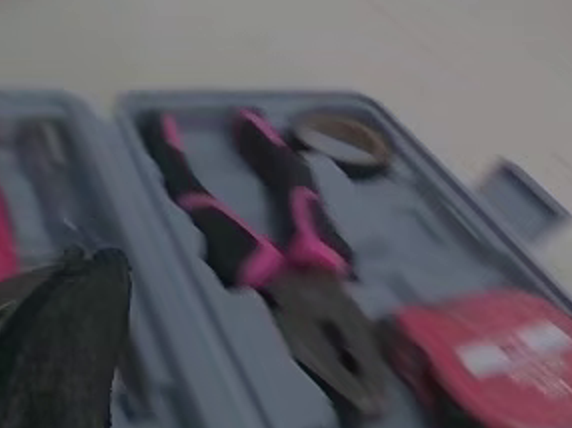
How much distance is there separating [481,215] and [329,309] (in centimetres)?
8.7

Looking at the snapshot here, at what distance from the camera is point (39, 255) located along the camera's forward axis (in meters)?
0.236

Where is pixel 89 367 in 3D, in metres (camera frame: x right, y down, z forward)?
(-0.021, 0.016, 0.087)

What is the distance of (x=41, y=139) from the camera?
28.2cm

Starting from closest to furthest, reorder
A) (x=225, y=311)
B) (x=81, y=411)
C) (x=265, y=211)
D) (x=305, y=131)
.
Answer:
(x=81, y=411)
(x=225, y=311)
(x=265, y=211)
(x=305, y=131)

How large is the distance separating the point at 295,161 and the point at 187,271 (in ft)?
0.262

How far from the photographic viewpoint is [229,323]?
22.1 cm

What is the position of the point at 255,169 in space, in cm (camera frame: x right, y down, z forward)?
(-1.1, -1.8, 30.2)

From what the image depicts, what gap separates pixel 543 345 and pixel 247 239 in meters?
0.095

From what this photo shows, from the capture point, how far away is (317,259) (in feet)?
0.811

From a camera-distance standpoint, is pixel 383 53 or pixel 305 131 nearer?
pixel 305 131

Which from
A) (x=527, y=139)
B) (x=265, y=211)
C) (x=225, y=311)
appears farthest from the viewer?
(x=527, y=139)

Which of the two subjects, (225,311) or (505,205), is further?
(505,205)

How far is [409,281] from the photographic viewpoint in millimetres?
260

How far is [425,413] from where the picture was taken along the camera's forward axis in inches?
8.48

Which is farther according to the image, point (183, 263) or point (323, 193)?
point (323, 193)

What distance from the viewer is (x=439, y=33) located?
50.8cm

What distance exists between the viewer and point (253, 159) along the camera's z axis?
1.004ft

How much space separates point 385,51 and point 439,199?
0.605 ft

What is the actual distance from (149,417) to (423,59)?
0.327 m

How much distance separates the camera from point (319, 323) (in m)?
0.226

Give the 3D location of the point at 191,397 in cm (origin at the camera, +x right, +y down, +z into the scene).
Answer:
(-2.3, 4.4, 19.4)

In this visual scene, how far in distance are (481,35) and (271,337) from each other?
37.1 centimetres
